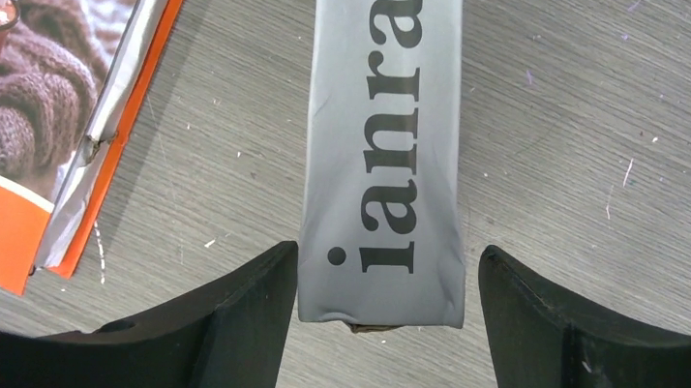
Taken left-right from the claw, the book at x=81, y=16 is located 159 millimetres to the left.
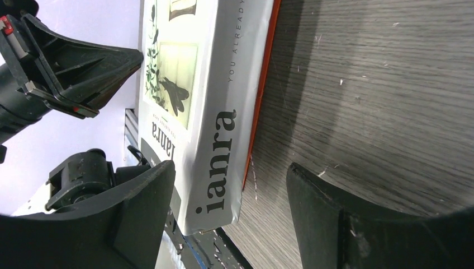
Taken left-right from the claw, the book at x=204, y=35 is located 13 millimetres to the left.
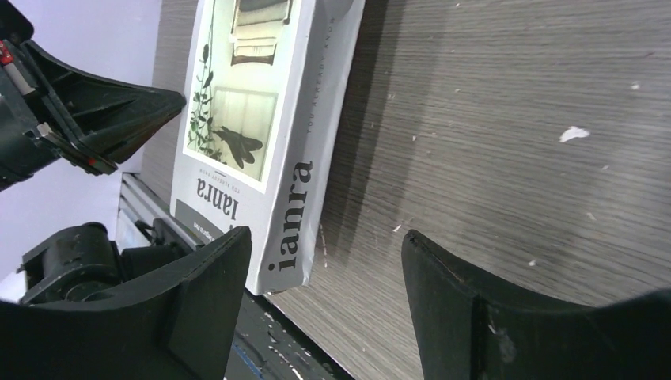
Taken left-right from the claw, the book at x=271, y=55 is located 32 millimetres to the left.
